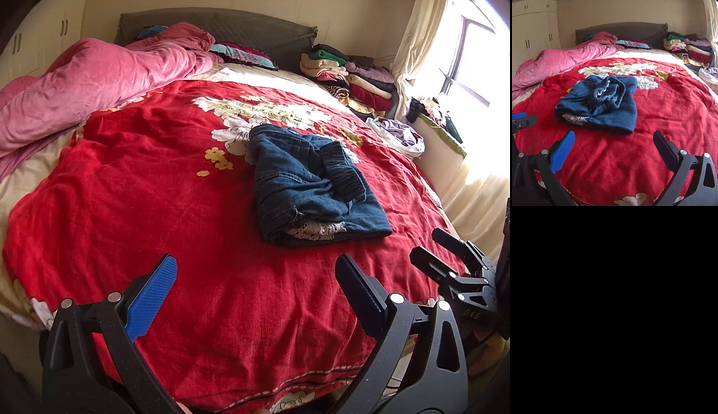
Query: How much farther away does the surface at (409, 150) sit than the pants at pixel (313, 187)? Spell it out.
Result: Ninety-three centimetres.
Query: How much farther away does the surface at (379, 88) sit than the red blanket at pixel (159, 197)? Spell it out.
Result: One hundred fifteen centimetres.
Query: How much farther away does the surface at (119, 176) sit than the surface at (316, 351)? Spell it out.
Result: Seven centimetres.
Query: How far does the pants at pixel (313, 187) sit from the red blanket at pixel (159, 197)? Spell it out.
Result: Seventeen centimetres.
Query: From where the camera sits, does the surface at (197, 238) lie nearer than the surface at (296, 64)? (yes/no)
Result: Yes.
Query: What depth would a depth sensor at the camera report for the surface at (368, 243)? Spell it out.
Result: Twenty-two centimetres.
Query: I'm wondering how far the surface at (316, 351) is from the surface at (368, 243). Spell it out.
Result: Fifteen centimetres.
